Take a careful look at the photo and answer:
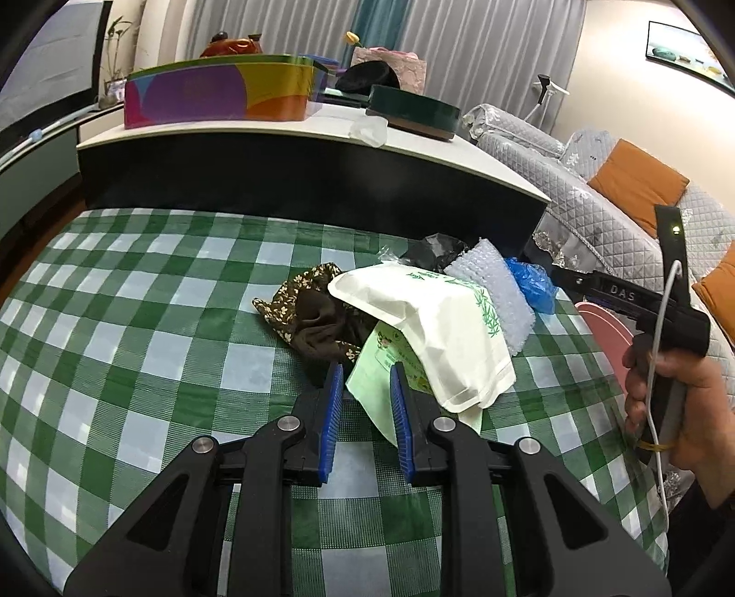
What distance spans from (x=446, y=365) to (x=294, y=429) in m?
0.078

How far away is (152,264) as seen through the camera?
197 mm

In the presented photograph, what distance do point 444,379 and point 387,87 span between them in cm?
37.8

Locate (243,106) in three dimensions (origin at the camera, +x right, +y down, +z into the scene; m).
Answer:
(-0.127, -0.196, 0.219)

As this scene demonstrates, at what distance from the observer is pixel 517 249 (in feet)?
1.045

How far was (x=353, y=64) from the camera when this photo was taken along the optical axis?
58.3cm

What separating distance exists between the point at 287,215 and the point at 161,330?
0.170 meters

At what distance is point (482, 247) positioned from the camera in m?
0.217

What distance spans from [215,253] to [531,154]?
1.344 m

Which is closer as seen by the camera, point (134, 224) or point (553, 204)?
point (134, 224)

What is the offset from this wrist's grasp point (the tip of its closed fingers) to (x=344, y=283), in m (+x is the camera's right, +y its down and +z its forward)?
(-0.012, -0.043, 0.024)

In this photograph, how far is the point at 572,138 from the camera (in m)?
1.323

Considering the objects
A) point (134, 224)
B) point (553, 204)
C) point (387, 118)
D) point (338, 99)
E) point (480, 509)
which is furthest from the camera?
point (553, 204)

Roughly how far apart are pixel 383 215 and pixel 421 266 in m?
0.070

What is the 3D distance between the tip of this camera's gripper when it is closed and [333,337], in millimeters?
29

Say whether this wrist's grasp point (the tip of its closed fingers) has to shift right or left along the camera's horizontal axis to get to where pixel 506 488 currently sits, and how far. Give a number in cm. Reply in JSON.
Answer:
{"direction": "right", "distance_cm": 4.1}

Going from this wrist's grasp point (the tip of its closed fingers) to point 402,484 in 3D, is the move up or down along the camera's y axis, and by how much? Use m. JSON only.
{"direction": "down", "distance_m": 0.064}

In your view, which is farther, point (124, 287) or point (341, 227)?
point (341, 227)

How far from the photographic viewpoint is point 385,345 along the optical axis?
13.5 cm

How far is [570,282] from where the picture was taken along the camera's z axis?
20.3 centimetres

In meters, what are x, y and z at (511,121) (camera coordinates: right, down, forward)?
(0.879, -1.088, 1.307)

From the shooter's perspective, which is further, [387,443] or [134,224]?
[134,224]

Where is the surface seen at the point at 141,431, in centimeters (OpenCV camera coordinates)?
(-12.7, 7.4, 10.7)

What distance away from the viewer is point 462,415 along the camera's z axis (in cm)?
12.8

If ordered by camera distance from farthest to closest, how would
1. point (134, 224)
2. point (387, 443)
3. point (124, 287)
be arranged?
point (134, 224)
point (124, 287)
point (387, 443)

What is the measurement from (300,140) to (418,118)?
0.195 meters

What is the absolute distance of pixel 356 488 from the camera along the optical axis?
0.122 metres
